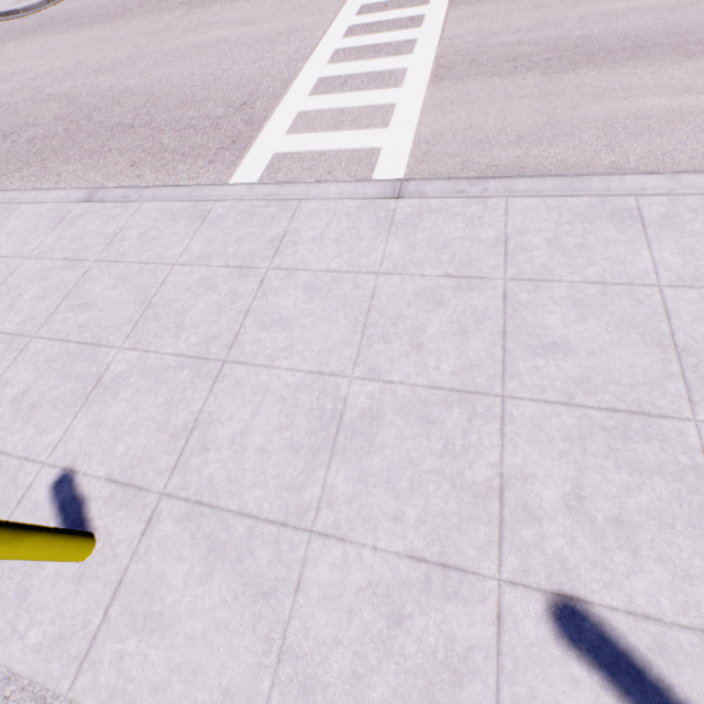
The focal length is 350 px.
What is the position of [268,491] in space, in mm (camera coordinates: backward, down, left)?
(-2703, 1069, 638)

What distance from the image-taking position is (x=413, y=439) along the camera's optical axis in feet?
8.93

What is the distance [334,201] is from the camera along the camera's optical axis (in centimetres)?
452

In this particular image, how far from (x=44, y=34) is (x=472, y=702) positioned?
23.7 metres

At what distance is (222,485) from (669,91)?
760cm

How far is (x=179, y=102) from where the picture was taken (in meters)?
7.96

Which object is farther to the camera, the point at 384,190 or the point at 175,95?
the point at 175,95

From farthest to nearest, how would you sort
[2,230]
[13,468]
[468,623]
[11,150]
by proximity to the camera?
1. [11,150]
2. [2,230]
3. [13,468]
4. [468,623]

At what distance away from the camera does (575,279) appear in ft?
10.6

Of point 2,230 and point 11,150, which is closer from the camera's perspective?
point 2,230

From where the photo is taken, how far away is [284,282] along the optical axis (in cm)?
390

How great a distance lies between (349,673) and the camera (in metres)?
2.06

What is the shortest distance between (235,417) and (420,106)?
19.6 feet

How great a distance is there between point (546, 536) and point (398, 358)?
1.65 m

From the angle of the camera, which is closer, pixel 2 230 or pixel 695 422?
pixel 695 422

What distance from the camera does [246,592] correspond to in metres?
2.37

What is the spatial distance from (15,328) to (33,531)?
3.17m

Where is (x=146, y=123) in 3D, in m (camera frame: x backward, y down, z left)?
(-7.65, -4.96, 4.46)

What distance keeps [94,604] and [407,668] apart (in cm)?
219

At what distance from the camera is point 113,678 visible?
7.36ft

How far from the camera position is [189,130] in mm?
7082

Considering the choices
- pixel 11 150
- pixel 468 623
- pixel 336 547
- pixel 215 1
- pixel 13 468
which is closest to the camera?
pixel 468 623

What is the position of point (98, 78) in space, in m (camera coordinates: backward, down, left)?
(-10.00, -7.77, 7.20)
